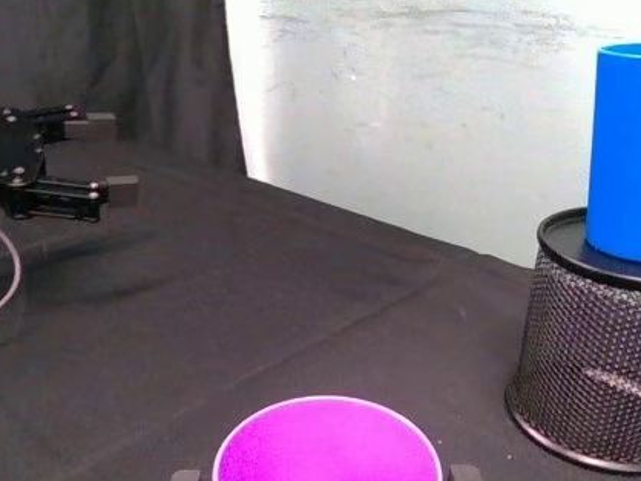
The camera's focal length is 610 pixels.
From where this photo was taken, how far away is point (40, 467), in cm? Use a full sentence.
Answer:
The camera sees point (40, 467) at a depth of 27.0cm.
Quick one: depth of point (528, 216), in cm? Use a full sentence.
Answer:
The distance between the lens and point (528, 216) is 79.1cm.
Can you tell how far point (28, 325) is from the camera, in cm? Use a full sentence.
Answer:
Relative to the camera, point (28, 325) sits at a depth of 39.0cm.
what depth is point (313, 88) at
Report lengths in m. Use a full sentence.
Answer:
From where the picture was taken, point (313, 88) is about 0.991m away.
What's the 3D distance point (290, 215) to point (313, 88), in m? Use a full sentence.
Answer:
The straight-line distance between point (290, 215) and point (313, 88) is 0.463m.
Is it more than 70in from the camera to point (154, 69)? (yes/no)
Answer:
No.
